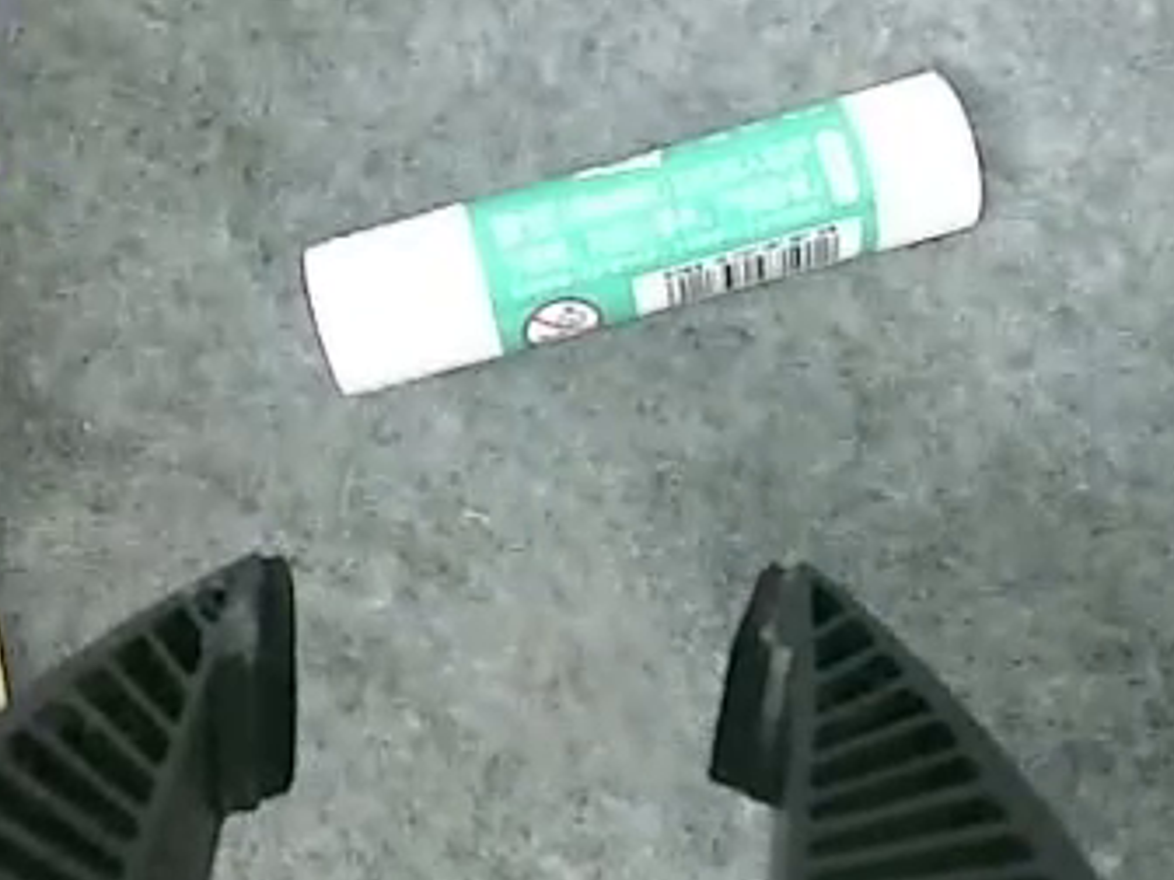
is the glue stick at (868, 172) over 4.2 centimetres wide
no
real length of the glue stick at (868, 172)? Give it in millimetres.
83 millimetres
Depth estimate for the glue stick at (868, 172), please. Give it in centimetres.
19.2 centimetres
